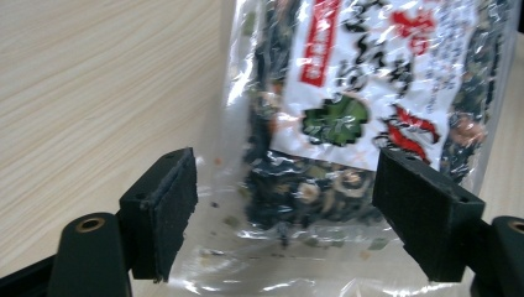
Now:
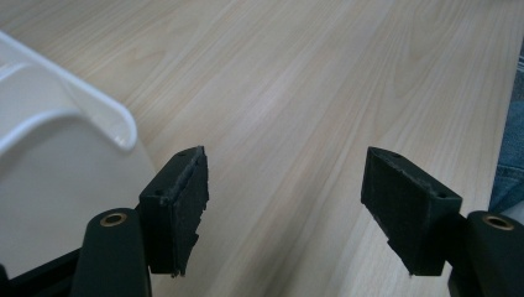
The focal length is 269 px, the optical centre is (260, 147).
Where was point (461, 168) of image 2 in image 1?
out of view
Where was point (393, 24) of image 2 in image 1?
hidden
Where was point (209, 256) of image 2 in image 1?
out of view
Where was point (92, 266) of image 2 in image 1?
on the gripper
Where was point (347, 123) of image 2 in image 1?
out of view
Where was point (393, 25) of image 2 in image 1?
hidden
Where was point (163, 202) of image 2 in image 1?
on the gripper
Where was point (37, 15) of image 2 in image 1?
out of view
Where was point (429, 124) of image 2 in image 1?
out of view
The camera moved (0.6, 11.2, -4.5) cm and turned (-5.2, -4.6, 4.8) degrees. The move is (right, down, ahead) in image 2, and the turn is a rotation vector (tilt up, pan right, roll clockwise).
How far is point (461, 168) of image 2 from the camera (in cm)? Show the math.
Match in image 1: out of view, so can't triangulate
Depth ~ 15.9 cm
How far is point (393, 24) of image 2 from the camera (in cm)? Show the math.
Match in image 1: hidden, so can't triangulate
Depth ~ 22.3 cm
